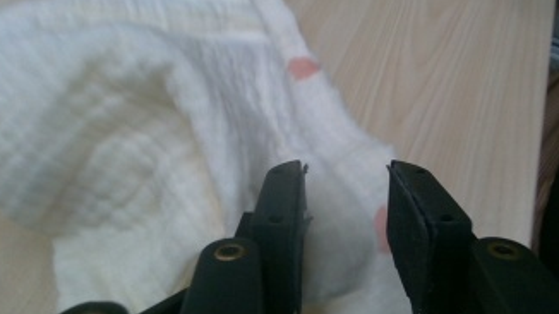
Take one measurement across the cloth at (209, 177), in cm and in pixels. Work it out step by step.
Actual size ≈ 13.0 cm
Edge pixels: (56, 285), (334, 90)
Apparent size = √((334 − 56)² + (285 − 90)²) = 340 px
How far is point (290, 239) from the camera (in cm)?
7.4
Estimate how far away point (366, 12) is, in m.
0.21
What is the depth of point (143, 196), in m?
0.11
